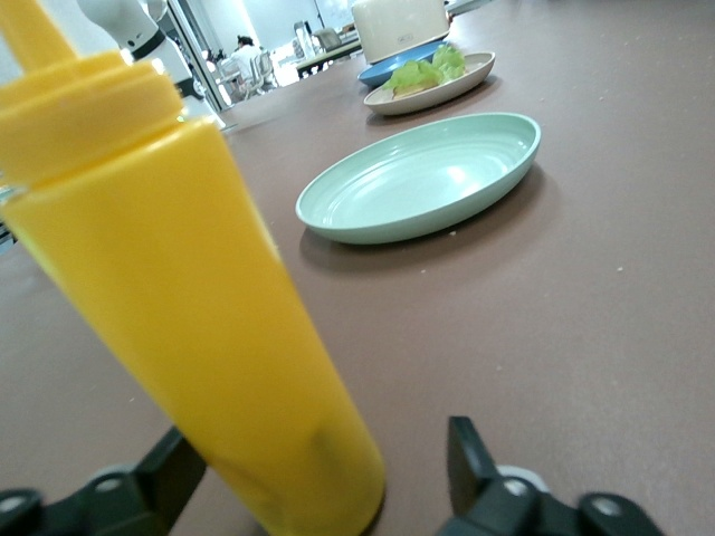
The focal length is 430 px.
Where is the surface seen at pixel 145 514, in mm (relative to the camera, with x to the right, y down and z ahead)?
(-46, 52, 91)

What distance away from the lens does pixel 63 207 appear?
7.4 cm

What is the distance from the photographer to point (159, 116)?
8.5 centimetres

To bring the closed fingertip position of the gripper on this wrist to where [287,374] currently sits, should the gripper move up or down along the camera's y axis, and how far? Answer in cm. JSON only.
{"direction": "up", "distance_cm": 3.3}

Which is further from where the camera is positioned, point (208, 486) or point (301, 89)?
point (301, 89)

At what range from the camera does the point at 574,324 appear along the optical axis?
0.604ft

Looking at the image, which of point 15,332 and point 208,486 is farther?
point 15,332

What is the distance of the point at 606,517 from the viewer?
9.3cm

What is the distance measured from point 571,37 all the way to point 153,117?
740mm

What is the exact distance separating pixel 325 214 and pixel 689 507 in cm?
29.4

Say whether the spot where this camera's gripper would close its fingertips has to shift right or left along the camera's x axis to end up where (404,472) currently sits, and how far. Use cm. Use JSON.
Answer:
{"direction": "right", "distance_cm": 2.7}

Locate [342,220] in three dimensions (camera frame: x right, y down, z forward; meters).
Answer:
(-0.014, -0.039, 0.347)

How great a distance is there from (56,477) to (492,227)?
0.28m

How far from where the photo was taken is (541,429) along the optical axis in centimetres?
15.1

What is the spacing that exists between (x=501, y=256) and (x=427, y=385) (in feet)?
0.32

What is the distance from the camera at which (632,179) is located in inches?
10.33

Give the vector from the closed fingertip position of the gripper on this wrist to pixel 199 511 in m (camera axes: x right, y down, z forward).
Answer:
(-0.054, 0.038, 0.009)

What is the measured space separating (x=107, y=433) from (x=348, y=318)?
0.15 metres

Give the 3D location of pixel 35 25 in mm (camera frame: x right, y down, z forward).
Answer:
(-59, -45, 78)

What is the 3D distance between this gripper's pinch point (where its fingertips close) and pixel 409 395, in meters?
0.04

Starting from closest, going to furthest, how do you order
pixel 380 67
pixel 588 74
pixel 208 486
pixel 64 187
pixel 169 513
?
pixel 64 187 → pixel 169 513 → pixel 208 486 → pixel 588 74 → pixel 380 67

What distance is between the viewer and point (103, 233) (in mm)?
77

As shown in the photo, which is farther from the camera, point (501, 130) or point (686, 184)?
point (501, 130)

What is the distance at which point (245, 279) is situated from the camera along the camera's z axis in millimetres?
98

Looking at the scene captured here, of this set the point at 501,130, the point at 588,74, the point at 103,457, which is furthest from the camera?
the point at 588,74

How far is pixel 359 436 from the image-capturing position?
0.14 m

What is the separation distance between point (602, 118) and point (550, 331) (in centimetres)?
25.5
